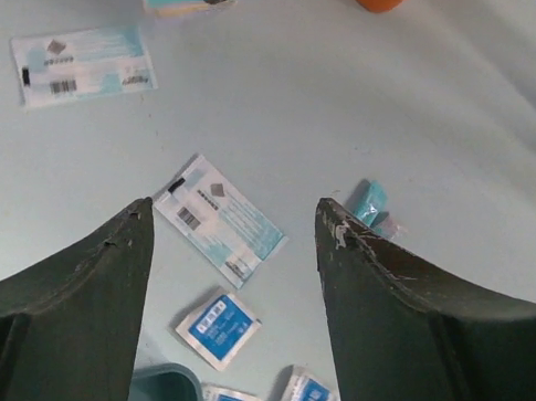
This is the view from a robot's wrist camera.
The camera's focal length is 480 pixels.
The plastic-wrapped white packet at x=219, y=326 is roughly 48 millimetres across.
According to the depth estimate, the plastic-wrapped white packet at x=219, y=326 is 360 millimetres from the camera.
